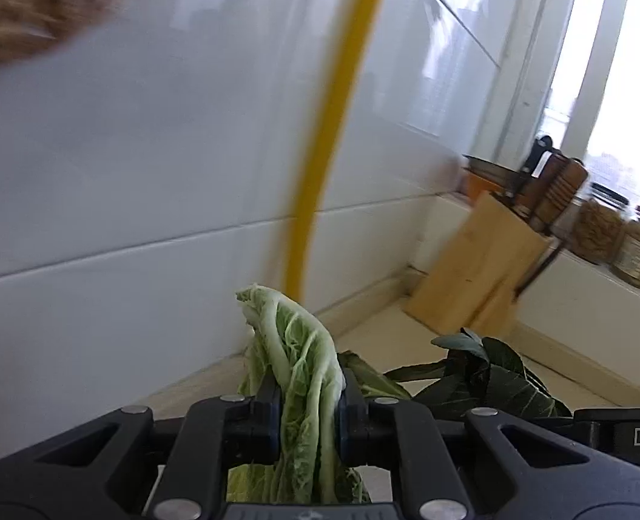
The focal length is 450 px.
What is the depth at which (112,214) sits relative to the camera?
0.23m

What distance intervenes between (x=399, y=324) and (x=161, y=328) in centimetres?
40.4

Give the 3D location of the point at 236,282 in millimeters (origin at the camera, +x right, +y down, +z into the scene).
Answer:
(-67, 18, 358)

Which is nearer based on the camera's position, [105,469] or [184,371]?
[105,469]

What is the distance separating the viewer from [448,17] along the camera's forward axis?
1.508 ft

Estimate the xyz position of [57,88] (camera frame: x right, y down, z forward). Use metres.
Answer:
(-0.117, -0.078, 0.167)

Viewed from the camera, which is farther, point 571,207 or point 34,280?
point 571,207

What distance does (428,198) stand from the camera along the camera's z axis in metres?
0.68

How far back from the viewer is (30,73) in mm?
152

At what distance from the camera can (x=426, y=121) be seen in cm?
54.4

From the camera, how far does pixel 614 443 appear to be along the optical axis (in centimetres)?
12.2

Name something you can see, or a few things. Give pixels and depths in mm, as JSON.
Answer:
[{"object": "pale cabbage leaf", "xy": [299, 379], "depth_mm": 124}]

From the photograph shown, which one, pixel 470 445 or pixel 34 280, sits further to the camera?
pixel 34 280

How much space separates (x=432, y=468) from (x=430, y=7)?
46.6 centimetres

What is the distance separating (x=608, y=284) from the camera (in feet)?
1.92

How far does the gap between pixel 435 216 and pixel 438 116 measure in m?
0.19

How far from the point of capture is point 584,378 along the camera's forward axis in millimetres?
607

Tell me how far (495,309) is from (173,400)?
1.439ft
